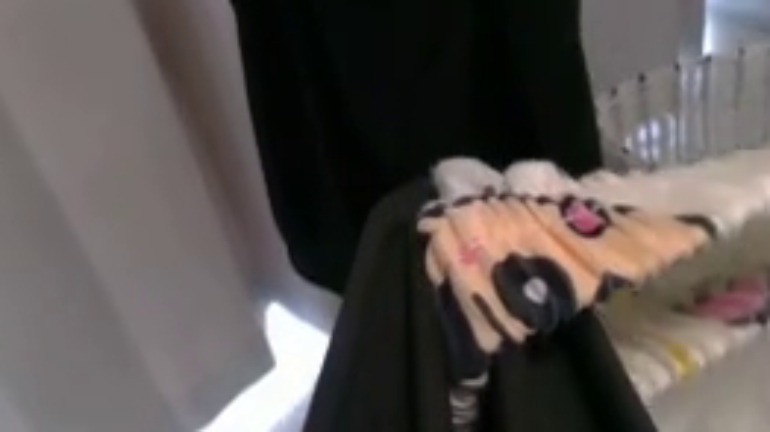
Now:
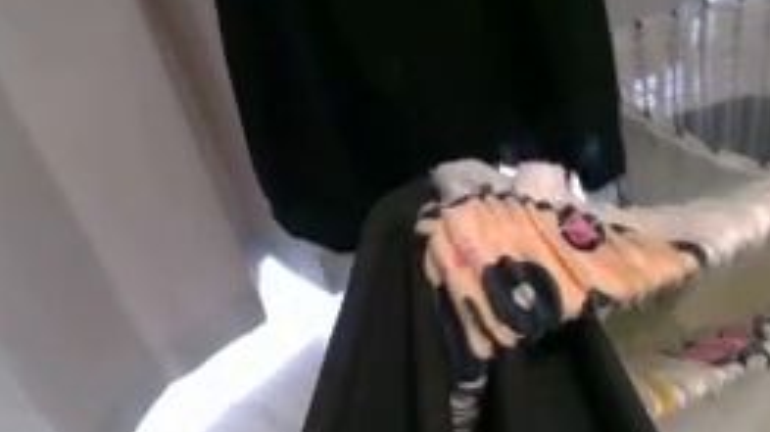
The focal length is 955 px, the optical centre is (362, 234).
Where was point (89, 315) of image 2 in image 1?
[101, 366]
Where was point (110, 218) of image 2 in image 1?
[123, 270]
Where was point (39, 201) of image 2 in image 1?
[54, 254]
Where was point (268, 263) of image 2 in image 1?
[275, 308]
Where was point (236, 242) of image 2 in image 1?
[244, 287]
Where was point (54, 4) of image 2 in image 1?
[71, 62]
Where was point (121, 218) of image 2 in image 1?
[134, 270]
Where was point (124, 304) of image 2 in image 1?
[136, 354]
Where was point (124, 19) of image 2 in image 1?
[139, 76]
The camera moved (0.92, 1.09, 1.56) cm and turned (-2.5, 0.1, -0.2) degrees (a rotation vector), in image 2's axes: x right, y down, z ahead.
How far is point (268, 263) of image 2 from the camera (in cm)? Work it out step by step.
Match in image 1: (275, 308)
Lens distortion: small
Corrected for the turn = (275, 308) rotated by (2.5, -0.1, 0.2) degrees = (273, 266)
Disparity in x = 273 - 268 = 5 px, too small to triangulate
Depth by eye ≈ 138.1 cm
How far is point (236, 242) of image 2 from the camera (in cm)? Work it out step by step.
Match in image 1: (244, 287)
Lens distortion: small
Corrected for the turn = (244, 287) rotated by (2.5, -0.1, 0.2) degrees = (242, 245)
Disparity in x = 242 - 236 = 6 px, too small to triangulate
Depth by eye ≈ 133.2 cm
